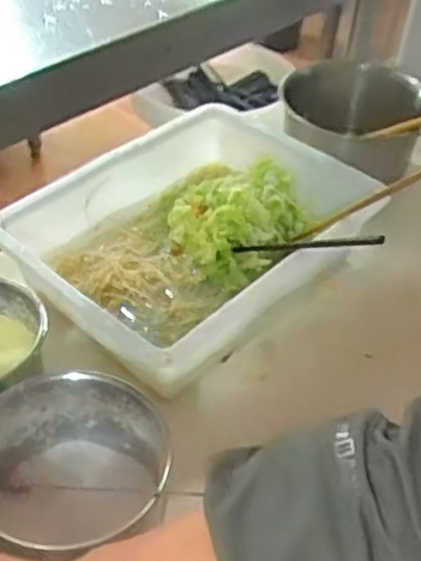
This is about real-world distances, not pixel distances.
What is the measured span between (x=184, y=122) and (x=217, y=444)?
424mm

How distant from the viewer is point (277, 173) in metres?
0.926

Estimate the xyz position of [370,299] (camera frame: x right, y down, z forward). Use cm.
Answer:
(17.5, 2.1, 81.3)

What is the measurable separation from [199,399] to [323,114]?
1.828ft

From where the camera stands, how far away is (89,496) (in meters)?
0.645

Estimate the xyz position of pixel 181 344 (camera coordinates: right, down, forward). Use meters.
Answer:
(-0.025, 0.056, 0.634)

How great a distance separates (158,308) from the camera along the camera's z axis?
0.773 meters

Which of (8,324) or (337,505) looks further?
(8,324)

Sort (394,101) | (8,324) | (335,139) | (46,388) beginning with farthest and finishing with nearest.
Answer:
1. (394,101)
2. (335,139)
3. (8,324)
4. (46,388)

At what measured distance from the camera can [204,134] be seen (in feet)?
3.114

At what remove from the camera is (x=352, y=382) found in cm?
78.6

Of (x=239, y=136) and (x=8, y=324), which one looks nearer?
(x=8, y=324)

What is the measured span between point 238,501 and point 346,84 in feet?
2.588

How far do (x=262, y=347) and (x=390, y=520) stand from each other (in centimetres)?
42.4

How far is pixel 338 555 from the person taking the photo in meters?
0.356

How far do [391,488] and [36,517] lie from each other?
1.241ft

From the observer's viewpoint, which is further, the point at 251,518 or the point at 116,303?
the point at 116,303

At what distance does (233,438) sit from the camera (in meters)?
0.704

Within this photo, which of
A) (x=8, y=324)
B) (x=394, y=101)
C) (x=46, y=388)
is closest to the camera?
(x=46, y=388)

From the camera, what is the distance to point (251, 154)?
974mm

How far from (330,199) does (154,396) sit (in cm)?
32.2

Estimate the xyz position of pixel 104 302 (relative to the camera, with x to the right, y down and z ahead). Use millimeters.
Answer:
(-111, 24, 774)

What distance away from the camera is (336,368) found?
78.8cm
